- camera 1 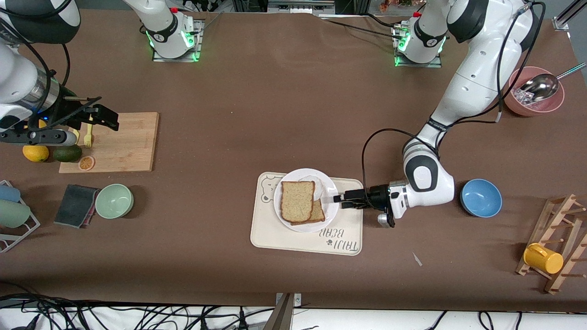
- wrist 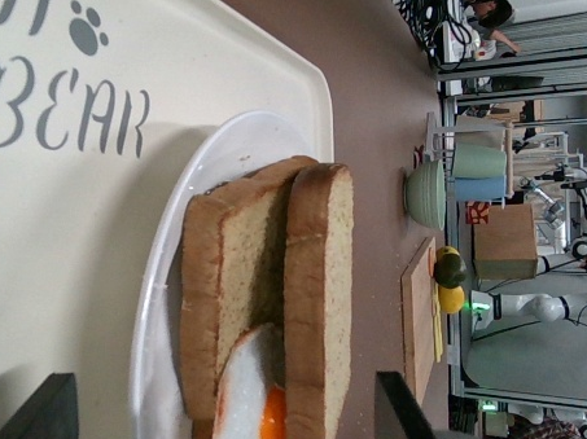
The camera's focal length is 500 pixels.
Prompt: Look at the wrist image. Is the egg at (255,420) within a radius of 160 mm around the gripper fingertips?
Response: yes

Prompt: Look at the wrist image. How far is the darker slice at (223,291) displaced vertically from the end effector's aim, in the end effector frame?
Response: up by 16 mm

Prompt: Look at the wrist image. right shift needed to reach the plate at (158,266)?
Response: no

